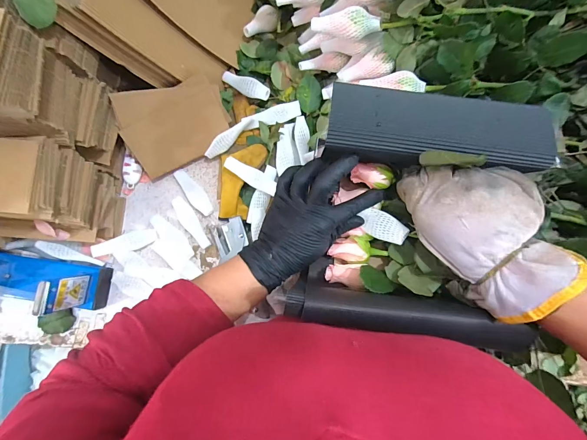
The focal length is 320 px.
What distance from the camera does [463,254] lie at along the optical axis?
0.289 meters

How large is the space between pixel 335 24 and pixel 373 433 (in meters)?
0.402

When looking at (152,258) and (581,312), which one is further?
(152,258)

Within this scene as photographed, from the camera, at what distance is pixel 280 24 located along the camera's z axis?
495 mm

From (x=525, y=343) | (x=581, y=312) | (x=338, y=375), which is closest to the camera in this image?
(x=338, y=375)

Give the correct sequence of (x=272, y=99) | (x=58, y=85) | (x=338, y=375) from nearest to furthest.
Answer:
(x=338, y=375) → (x=58, y=85) → (x=272, y=99)

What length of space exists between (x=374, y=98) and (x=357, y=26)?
123 millimetres

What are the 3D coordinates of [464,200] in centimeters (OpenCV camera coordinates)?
(15.1, -1.7, 28.1)

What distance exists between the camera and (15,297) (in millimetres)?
467

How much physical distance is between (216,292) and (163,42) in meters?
0.329

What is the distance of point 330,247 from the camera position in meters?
0.371

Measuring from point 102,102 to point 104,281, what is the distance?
10.31 inches

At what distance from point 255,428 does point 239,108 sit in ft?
1.426

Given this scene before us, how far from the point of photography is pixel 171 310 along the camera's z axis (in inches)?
11.49

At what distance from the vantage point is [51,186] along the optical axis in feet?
1.167

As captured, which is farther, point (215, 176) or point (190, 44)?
point (215, 176)

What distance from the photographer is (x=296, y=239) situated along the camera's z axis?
1.117 feet

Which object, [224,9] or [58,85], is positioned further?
[224,9]

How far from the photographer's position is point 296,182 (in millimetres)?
327

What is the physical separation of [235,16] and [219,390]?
511 mm

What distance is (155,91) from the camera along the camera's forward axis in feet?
1.389

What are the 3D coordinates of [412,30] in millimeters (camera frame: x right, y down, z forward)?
(144, -229, 385)

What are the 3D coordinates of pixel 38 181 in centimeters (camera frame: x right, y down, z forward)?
(-27.3, -4.1, 34.2)
